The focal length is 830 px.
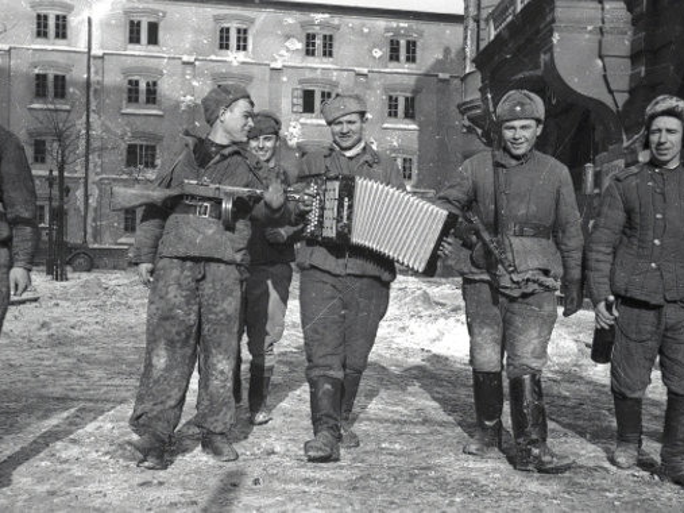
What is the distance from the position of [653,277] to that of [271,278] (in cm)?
287

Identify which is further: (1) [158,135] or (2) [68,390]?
(1) [158,135]

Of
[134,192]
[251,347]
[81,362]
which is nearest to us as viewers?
[134,192]

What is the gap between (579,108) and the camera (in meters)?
17.5

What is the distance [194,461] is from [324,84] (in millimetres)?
40384

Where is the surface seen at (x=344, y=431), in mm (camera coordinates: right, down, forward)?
(18, 1175, 5566)

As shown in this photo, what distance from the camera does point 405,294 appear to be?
1569cm

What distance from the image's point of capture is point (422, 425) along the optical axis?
621 cm

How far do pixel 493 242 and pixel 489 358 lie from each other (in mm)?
763

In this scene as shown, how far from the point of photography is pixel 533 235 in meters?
5.18

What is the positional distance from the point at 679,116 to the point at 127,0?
1631 inches

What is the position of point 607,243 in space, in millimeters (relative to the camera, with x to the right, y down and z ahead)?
(1664, -80, 5168)

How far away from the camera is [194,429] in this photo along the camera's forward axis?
5711mm

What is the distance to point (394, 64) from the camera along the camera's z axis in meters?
45.0

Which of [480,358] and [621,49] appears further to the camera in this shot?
[621,49]

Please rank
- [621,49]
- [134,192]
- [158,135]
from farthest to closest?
[158,135], [621,49], [134,192]

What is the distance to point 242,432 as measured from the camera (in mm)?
5779

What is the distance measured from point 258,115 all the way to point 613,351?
352cm

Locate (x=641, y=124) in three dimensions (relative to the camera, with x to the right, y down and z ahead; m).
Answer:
(4.86, -2.13, 13.38)

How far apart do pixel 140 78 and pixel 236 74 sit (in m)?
4.88

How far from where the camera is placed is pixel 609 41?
1394 cm

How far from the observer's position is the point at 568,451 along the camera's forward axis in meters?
5.54

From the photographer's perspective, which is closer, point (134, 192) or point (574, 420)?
point (134, 192)
